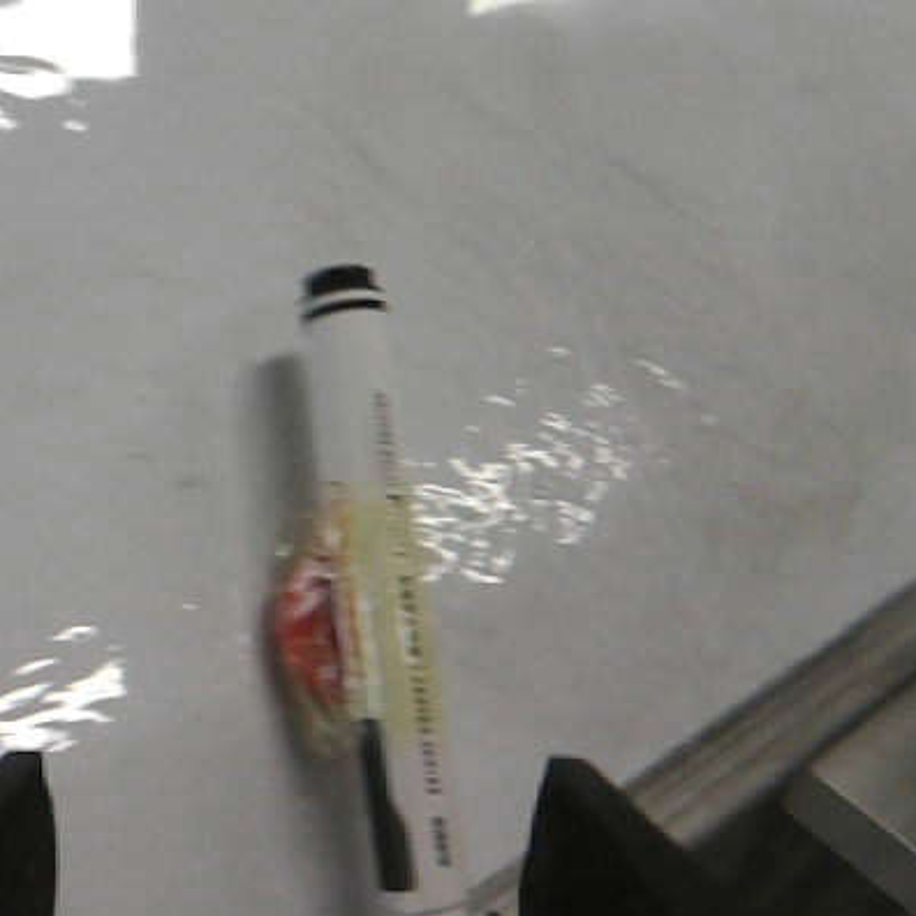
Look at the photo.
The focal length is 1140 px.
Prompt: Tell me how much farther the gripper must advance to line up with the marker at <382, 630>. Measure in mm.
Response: 72 mm

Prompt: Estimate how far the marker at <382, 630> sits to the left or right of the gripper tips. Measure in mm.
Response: right 16 mm

